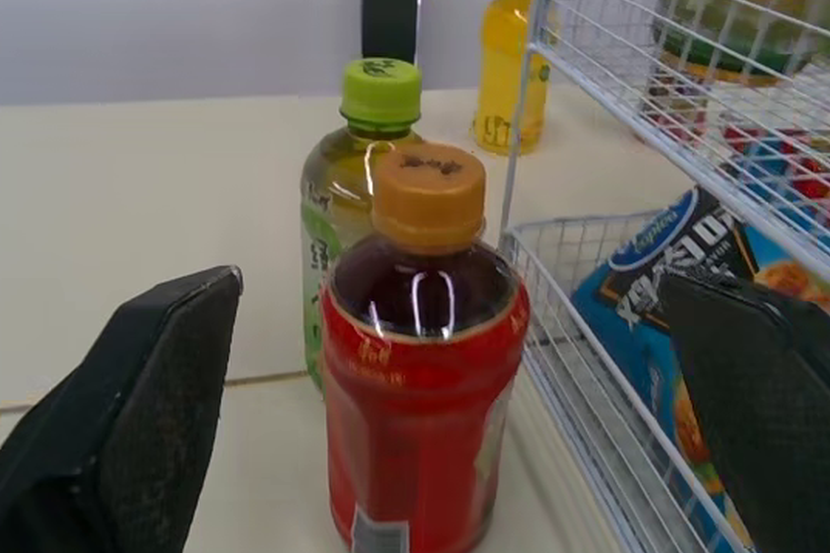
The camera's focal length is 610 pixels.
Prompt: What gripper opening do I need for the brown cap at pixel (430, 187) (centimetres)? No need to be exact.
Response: 3

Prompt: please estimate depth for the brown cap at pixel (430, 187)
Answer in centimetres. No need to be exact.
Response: 16

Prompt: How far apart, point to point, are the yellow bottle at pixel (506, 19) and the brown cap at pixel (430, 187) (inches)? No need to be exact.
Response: 14

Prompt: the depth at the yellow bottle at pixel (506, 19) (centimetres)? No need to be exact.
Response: 48

